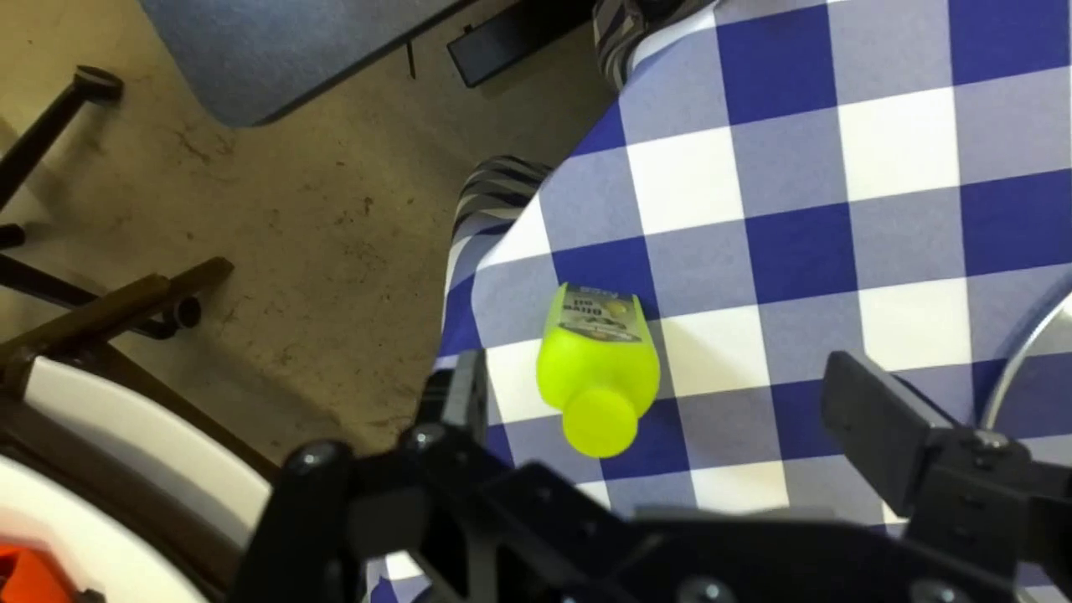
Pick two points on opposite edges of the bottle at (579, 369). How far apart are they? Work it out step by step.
Actual size ≈ 3.9 cm
Endpoints: (536, 362), (658, 384)
Apparent size = √((658 - 536)² + (384 - 362)²) = 124 px
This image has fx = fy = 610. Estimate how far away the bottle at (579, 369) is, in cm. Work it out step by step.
Distance = focal length · actual size / apparent size = 610 · 3.9 / 124 = 19.2 cm
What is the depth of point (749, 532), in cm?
9.4
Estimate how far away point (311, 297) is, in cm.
114.8
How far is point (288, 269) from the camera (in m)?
1.138
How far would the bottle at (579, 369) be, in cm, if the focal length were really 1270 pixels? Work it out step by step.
Distance = focal length · actual size / apparent size = 1270 · 3.9 / 124 = 39.9 cm
